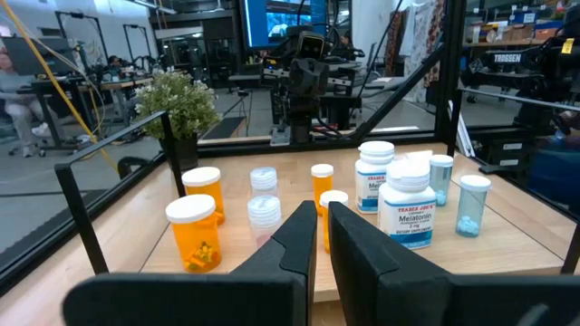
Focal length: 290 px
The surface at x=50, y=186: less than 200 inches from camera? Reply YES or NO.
YES.
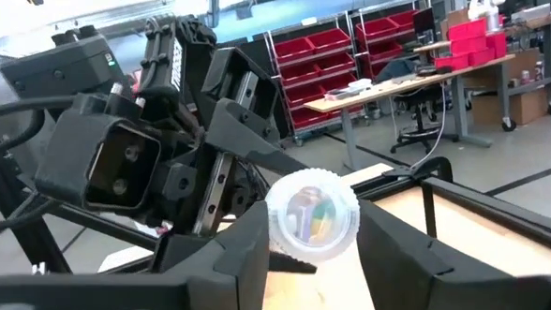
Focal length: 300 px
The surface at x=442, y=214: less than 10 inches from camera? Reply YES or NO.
NO.
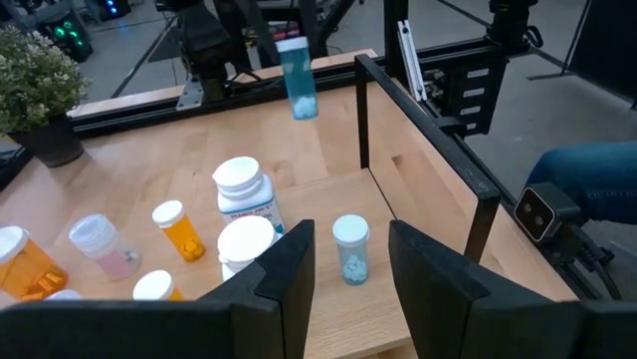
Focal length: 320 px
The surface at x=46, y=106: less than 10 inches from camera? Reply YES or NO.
NO.
